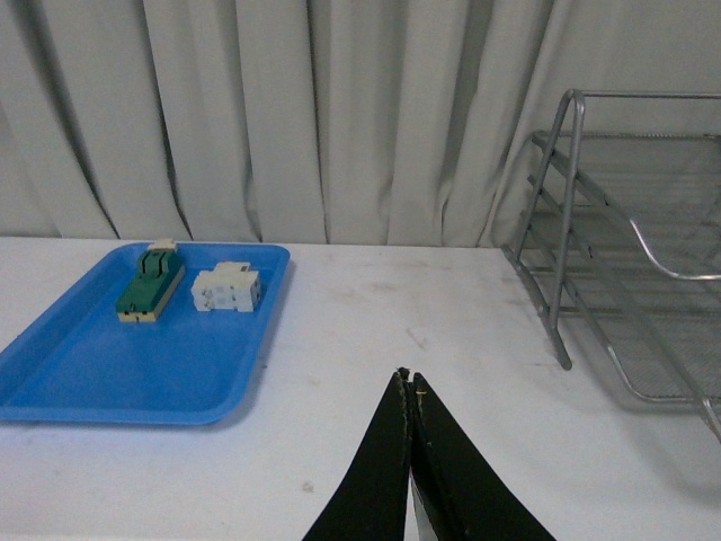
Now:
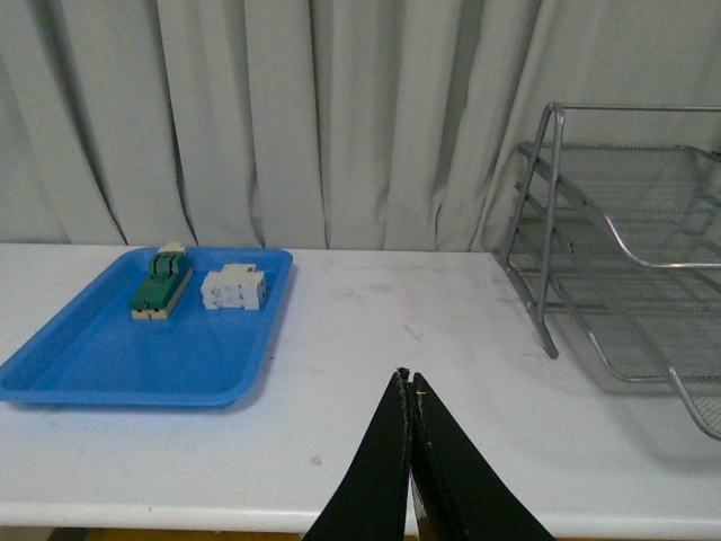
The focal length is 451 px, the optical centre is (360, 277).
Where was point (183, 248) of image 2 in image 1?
[174, 245]
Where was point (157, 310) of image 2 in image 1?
[145, 313]
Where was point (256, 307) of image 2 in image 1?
[249, 309]
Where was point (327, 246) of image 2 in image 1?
[327, 240]
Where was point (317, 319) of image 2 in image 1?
[314, 323]
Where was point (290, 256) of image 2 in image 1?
[286, 252]
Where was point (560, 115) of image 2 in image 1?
[580, 104]
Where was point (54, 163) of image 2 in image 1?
[37, 155]
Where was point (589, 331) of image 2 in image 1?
[608, 345]
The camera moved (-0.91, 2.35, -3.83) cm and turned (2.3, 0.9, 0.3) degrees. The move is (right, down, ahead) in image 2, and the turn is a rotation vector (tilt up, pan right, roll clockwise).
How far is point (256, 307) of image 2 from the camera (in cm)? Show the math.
Match in image 1: (249, 309)
Lens distortion: small
With the camera's turn undone = (249, 309) rotated by (-2.3, -0.9, -0.3) degrees = (241, 328)
Shift in y = 328 − 307 = 21 px
Pixels from centre = 328 − 277 = 51 px
Depth = (focal length × move down − pixels from centre × move ahead) / shift = (451 × 2.35 − 51 × (-3.83)) / 21 = (1059.85 − (-195.33)) / 21 = 1255.18 / 21 = 59.8 cm
